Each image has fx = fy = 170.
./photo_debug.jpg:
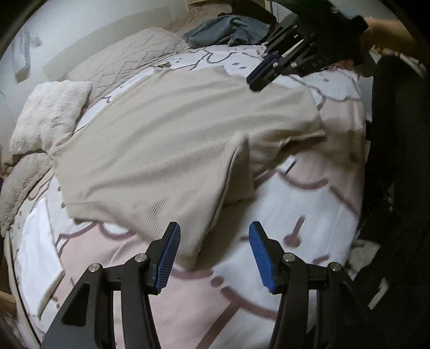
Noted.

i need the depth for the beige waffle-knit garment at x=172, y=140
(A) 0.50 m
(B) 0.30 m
B
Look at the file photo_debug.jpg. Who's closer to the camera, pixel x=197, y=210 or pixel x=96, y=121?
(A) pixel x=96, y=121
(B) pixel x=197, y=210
B
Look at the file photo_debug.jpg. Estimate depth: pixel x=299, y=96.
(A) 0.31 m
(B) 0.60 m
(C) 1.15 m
A
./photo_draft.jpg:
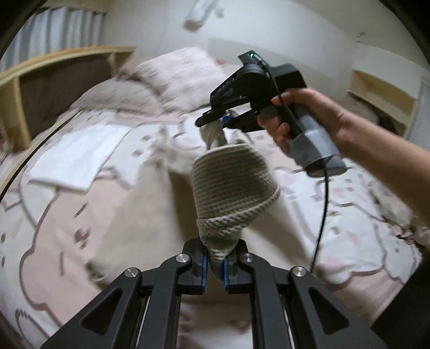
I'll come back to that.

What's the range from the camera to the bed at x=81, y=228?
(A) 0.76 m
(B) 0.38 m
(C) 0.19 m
C
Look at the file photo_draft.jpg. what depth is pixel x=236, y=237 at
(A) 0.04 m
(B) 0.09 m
B
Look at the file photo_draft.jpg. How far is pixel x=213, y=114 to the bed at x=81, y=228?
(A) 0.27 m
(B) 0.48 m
A
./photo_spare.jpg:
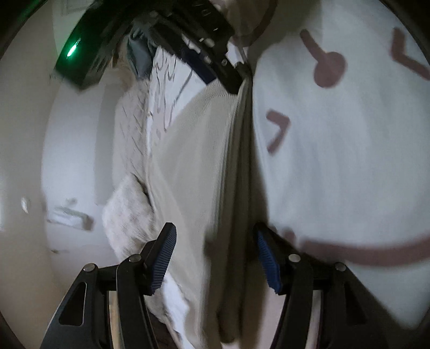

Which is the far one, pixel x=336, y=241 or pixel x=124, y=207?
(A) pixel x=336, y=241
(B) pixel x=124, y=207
B
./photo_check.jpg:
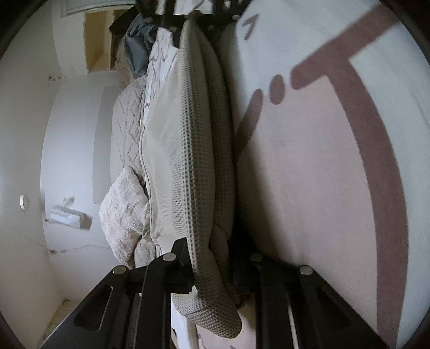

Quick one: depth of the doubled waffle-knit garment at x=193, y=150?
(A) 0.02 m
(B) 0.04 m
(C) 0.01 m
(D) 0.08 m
D
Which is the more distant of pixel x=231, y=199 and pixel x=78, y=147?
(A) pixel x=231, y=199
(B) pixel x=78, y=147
B
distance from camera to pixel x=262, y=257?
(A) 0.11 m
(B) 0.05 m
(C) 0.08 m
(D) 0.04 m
C
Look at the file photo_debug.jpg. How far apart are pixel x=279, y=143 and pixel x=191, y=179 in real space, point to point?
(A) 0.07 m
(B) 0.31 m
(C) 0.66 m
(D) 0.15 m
D
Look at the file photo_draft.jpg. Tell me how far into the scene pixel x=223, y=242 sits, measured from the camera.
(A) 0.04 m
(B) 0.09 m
B
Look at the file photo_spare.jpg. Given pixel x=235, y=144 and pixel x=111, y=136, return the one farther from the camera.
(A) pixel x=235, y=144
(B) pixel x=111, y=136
B
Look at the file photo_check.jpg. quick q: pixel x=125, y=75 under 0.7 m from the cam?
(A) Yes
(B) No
B
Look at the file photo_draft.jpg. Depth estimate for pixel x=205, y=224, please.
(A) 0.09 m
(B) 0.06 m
A
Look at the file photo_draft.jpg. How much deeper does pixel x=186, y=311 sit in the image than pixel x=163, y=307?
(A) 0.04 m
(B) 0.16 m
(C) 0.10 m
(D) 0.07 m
C
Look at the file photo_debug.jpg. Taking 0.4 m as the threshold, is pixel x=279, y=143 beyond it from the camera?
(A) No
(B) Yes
A
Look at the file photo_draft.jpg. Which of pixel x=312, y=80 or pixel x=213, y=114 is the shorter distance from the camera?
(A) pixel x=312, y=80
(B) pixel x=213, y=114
B
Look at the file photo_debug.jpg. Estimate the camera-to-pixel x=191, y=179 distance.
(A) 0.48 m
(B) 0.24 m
B
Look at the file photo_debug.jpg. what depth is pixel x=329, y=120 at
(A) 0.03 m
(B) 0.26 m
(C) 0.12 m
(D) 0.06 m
B
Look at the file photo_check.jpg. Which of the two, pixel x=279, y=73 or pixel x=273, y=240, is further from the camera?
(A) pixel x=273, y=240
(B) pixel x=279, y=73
A
